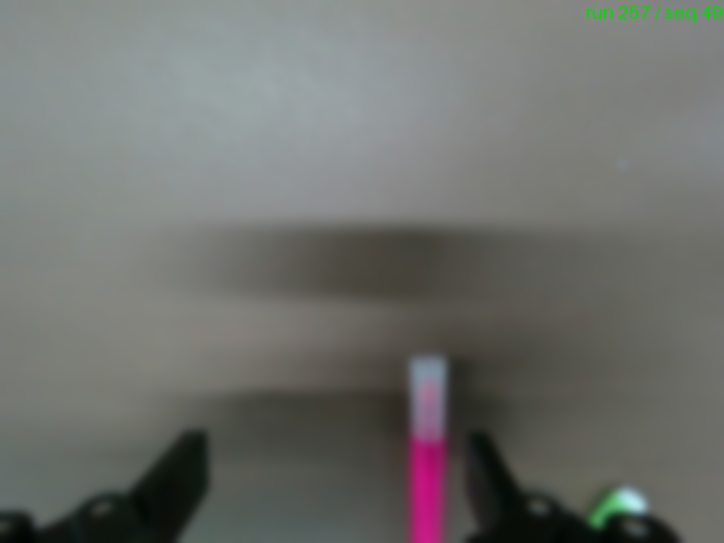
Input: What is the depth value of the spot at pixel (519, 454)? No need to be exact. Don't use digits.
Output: two hundred four millimetres
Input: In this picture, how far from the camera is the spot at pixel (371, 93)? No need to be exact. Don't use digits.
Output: one hundred sixty-nine millimetres
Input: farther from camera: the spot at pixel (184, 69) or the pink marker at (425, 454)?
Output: the pink marker at (425, 454)
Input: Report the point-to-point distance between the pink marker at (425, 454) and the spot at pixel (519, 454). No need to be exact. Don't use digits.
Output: forty-six millimetres
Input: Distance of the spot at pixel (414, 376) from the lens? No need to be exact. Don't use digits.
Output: one hundred ninety-three millimetres
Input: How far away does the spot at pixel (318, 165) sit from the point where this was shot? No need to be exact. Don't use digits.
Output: one hundred seventy-four millimetres
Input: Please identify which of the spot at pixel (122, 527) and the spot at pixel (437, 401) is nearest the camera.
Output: the spot at pixel (122, 527)
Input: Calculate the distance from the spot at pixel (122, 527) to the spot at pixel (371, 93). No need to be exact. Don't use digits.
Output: one hundred fifty-six millimetres
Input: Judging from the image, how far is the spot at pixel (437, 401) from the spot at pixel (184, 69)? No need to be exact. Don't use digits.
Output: one hundred sixty-nine millimetres
